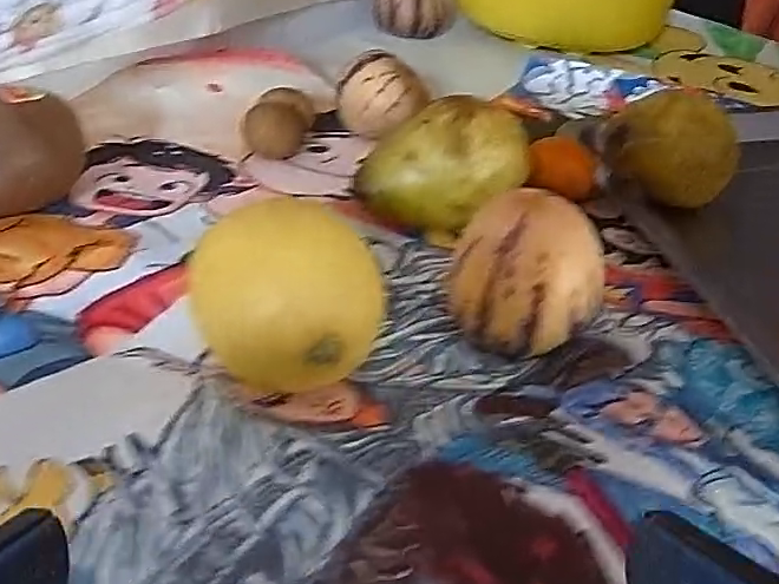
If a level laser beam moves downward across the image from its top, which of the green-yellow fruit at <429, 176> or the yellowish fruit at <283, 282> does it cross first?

the green-yellow fruit

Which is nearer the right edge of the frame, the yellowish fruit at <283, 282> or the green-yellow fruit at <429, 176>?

the green-yellow fruit

